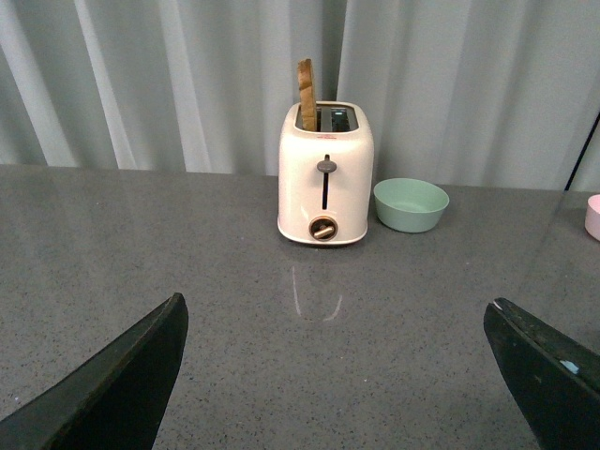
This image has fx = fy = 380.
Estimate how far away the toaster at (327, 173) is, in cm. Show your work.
Actual size: about 12.3 cm
Opposite edges: (278, 172), (371, 174)
Size in the image = sqrt((371 - 278)^2 + (174 - 172)^2) = 93 px
Depth = focal length * actual size / size in the image = 380 * 12.3 / 93 = 50.3 cm
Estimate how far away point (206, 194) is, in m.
0.707
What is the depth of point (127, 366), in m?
0.072
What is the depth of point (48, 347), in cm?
39.4
